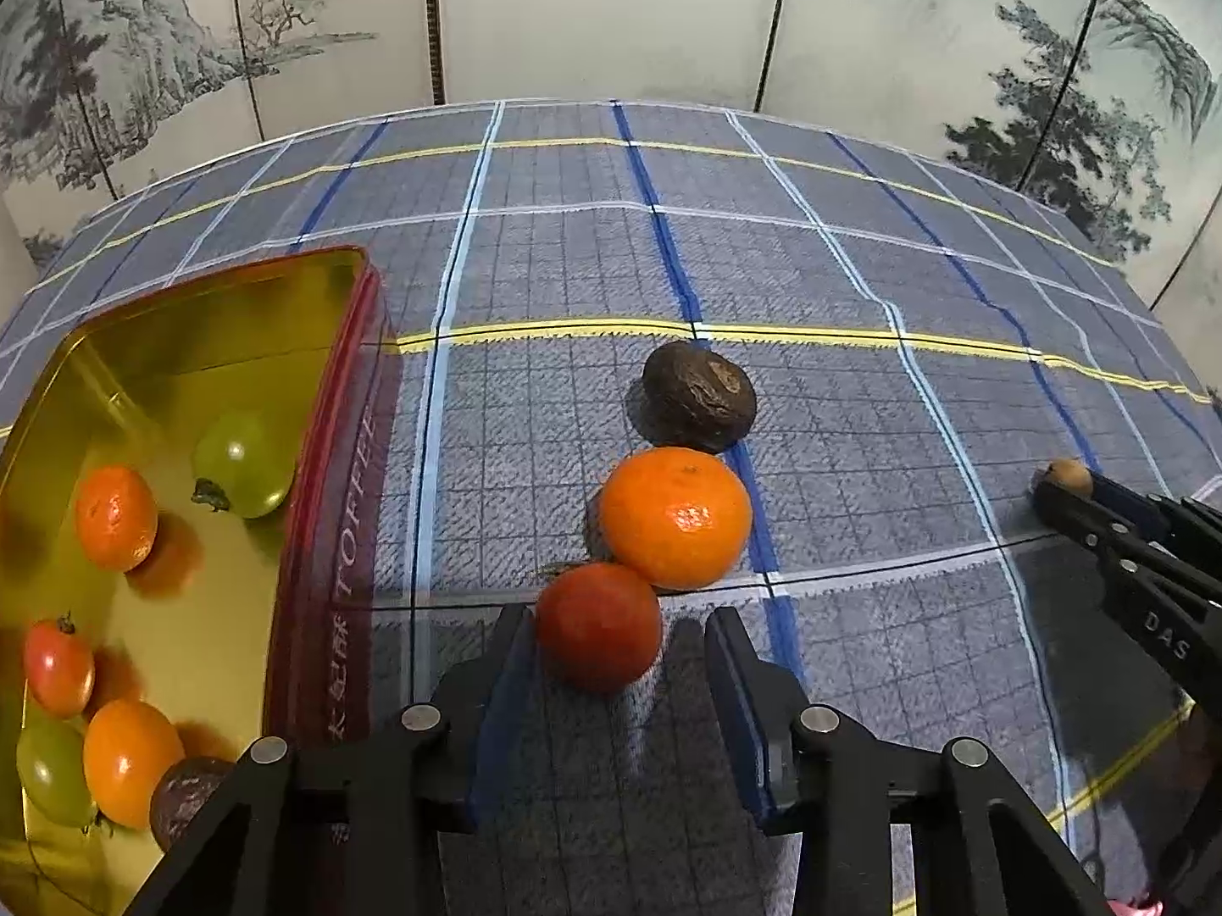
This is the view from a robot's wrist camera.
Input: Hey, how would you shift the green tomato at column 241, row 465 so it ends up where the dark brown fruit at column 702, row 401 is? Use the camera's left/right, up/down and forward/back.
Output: right 5.3 in, up 0.7 in, forward 1.0 in
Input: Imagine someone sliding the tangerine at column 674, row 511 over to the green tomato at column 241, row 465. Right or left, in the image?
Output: left
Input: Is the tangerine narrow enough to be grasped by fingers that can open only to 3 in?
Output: yes
